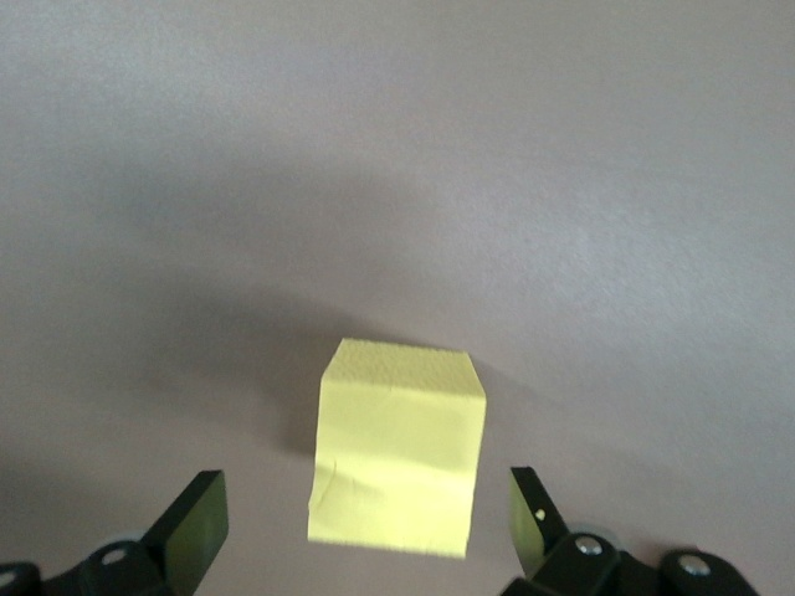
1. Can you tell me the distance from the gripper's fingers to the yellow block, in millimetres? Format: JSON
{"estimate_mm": 23}
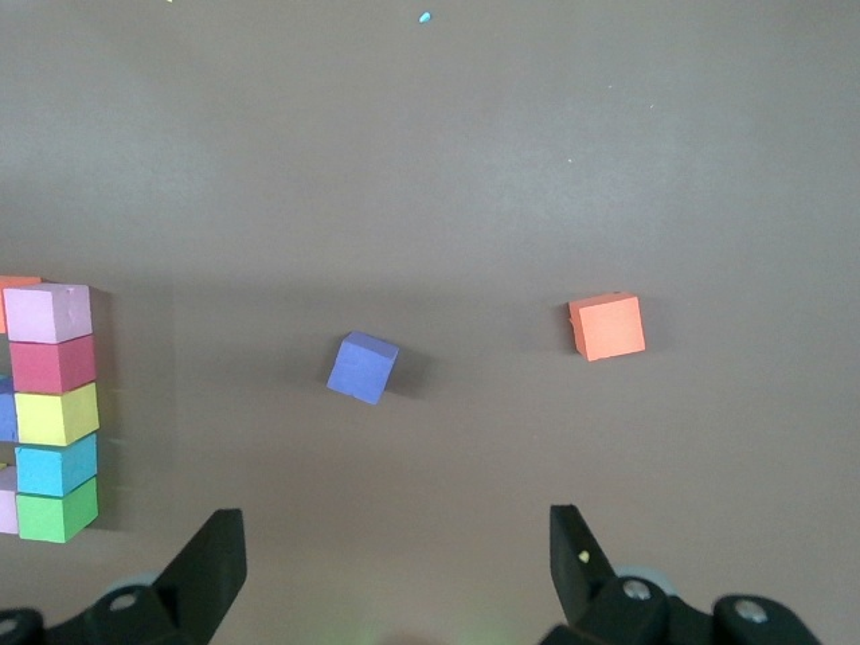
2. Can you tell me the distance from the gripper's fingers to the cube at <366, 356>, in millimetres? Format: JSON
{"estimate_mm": 421}
